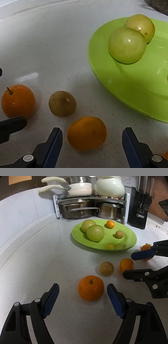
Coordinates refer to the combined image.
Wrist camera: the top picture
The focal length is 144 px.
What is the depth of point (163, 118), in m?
0.128
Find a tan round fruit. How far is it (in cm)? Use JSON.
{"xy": [62, 103], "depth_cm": 13.7}
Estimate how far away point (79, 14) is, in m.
0.295
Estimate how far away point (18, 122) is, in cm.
11.8
